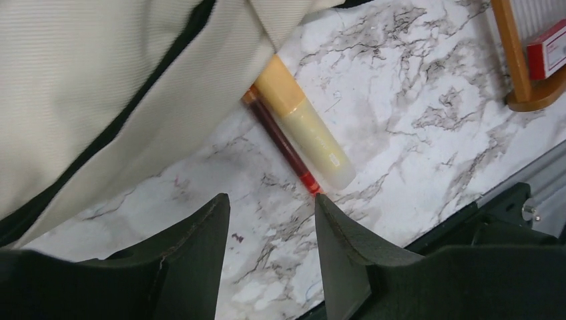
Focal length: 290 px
Input: The distance from the gripper fingertips to the glossy wooden rack @ column 533, row 96 is what?
Options: 31.3 centimeters | 16.1 centimeters
Output: 31.3 centimeters
Input: What is the depth gap between the gripper fingertips and the stubby pale-yellow tube @ column 275, row 83, along the approach direction only?
Options: 3.9 centimeters | 7.7 centimeters
Output: 7.7 centimeters
